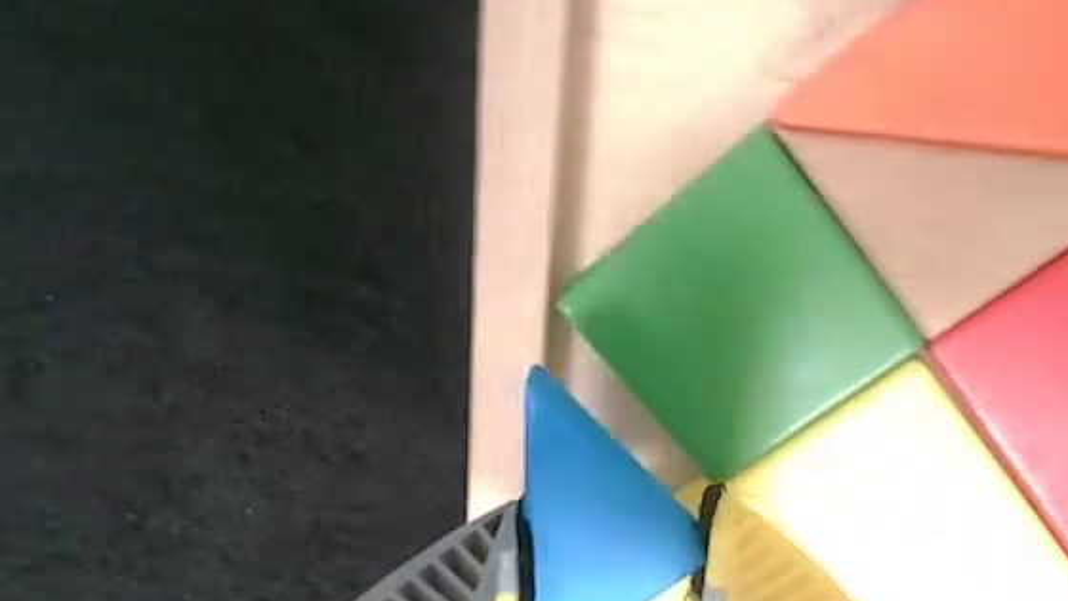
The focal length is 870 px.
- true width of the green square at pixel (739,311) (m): 0.036
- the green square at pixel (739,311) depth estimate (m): 0.119
